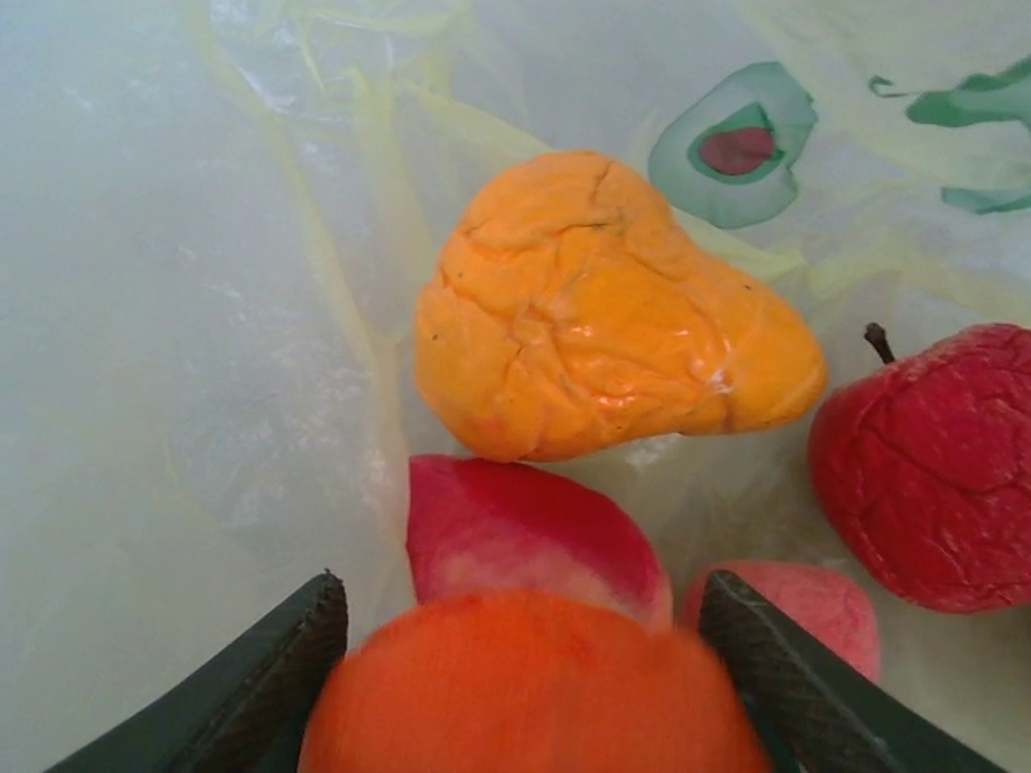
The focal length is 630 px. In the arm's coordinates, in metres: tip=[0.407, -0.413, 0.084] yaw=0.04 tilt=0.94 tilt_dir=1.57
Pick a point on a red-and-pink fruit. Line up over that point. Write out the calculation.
Red-and-pink fruit: at (524, 540)
Where the gripper would land: (522, 606)
Offset right in the image ≈ 0.002 m
Offset up in the image ≈ 0.014 m
Image right, in the arm's axes = (cos(yaw), sin(yaw)) = (cos(0.04), sin(0.04)) = (0.999, 0.040)
Image up, in the arm's axes = (-sin(yaw), cos(yaw)) = (-0.040, 0.999)
Move = offset right × image right + offset up × image up = 0.002 × (0.999, 0.040) + 0.014 × (-0.040, 0.999) = (0.001, 0.014) m
Goal = tip + move = (0.407, -0.413) + (0.001, 0.014) = (0.408, -0.399) m
Distance to move = √(0.001² + 0.014²) = 0.014 m
Lined up before moving (within 0.02 m)? 0.014 < 0.02, so yes
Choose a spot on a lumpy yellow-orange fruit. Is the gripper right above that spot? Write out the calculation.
Lumpy yellow-orange fruit: at (596, 308)
Where the gripper would land: (522, 606)
Offset right in the image ≈ 0.014 m
Offset up in the image ≈ 0.049 m
Image right, in the arm's axes = (cos(yaw), sin(yaw)) = (cos(0.04), sin(0.04)) = (0.999, 0.040)
Image up, in the arm's axes = (-sin(yaw), cos(yaw)) = (-0.040, 0.999)
Move = offset right × image right + offset up × image up = 0.014 × (0.999, 0.040) + 0.049 × (-0.040, 0.999) = (0.012, 0.050) m
Goal = tip + move = (0.407, -0.413) + (0.012, 0.050) = (0.419, -0.363) m
Distance to move = √(0.012² + 0.050²) = 0.051 m
Lined up (within 0.02 m)? 0.051 ≥ 0.02, so no
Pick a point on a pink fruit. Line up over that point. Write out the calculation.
Pink fruit: at (806, 604)
Where the gripper would land: (522, 606)
Offset right in the image ≈ 0.059 m
Offset up in the image ≈ 0.004 m
Image right, in the arm's axes = (cos(yaw), sin(yaw)) = (cos(0.04), sin(0.04)) = (0.999, 0.040)
Image up, in the arm's axes = (-sin(yaw), cos(yaw)) = (-0.040, 0.999)
Move = offset right × image right + offset up × image up = 0.059 × (0.999, 0.040) + 0.004 × (-0.040, 0.999) = (0.059, 0.006) m
Goal = tip + move = (0.407, -0.413) + (0.059, 0.006) = (0.466, -0.407) m
Distance to move = √(0.059² + 0.006²) = 0.059 m
Lined up before moving (within 0.02 m)? 0.059 ≥ 0.02, so no
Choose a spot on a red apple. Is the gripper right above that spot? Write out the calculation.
Red apple: at (935, 467)
Where the gripper would land: (522, 606)
Offset right in the image ≈ 0.088 m
Offset up in the image ≈ 0.029 m
Image right, in the arm's axes = (cos(yaw), sin(yaw)) = (cos(0.04), sin(0.04)) = (0.999, 0.040)
Image up, in the arm's axes = (-sin(yaw), cos(yaw)) = (-0.040, 0.999)
Move = offset right × image right + offset up × image up = 0.088 × (0.999, 0.040) + 0.029 × (-0.040, 0.999) = (0.087, 0.032) m
Goal = tip + move = (0.407, -0.413) + (0.087, 0.032) = (0.494, -0.381) m
Distance to move = √(0.087² + 0.032²) = 0.093 m
Lined up (within 0.02 m)? 0.093 ≥ 0.02, so no
